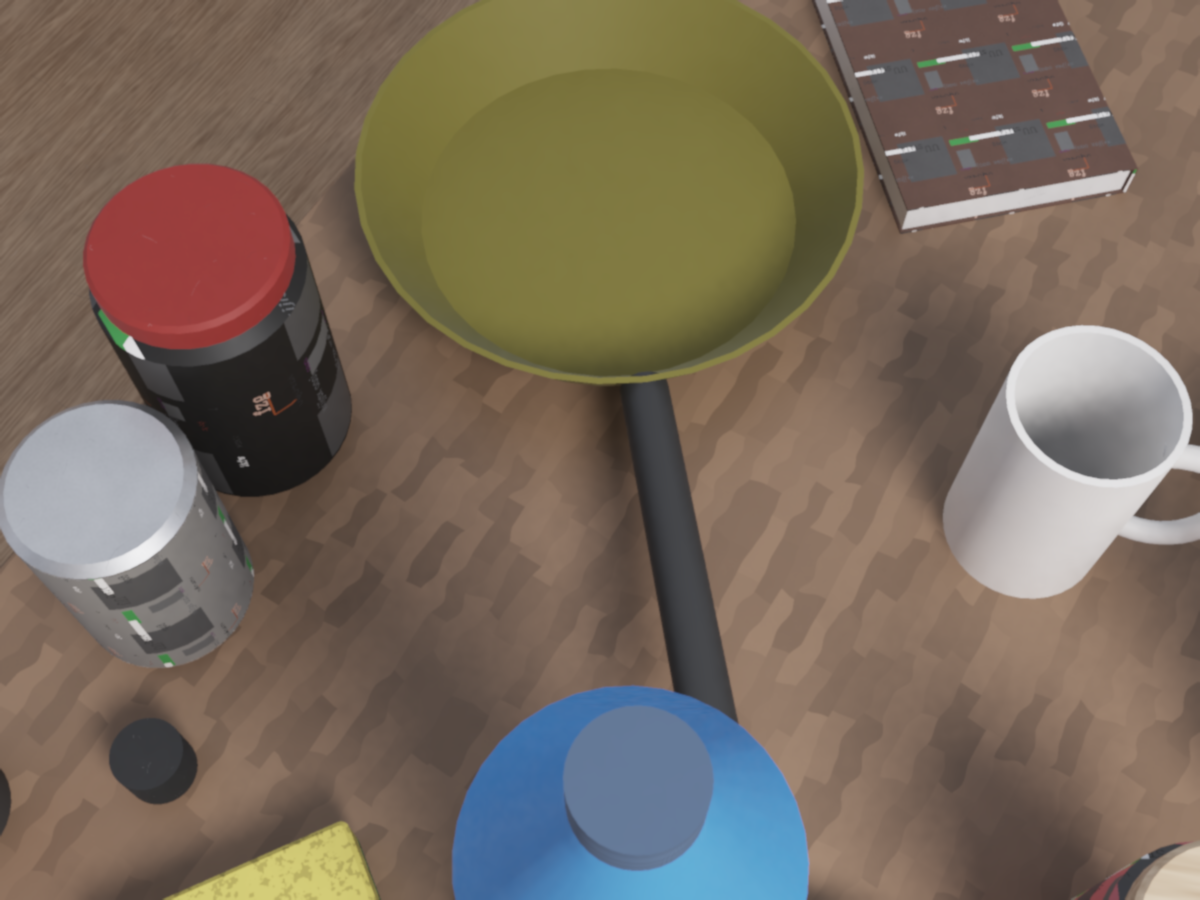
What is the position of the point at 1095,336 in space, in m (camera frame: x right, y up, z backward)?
(0.193, 0.044, -0.570)

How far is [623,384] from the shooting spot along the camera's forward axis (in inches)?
25.30

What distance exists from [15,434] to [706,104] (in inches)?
41.07

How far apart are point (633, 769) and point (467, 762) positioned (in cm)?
32.8

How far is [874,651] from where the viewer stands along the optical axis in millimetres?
628

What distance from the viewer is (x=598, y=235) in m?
0.720

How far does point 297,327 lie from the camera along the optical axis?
1.871 ft

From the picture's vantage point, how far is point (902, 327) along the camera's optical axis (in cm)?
70.1

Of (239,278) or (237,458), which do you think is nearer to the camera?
(239,278)

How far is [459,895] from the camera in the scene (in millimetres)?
354

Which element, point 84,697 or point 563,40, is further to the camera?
point 563,40

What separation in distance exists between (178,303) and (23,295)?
1.188 meters

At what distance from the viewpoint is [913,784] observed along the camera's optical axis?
1.976 ft

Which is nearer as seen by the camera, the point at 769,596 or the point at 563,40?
the point at 769,596

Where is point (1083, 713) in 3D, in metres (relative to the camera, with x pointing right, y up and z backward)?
(0.204, -0.111, -0.616)

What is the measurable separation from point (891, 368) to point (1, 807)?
43.3 centimetres

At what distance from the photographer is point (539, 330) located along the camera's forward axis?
69.6 centimetres
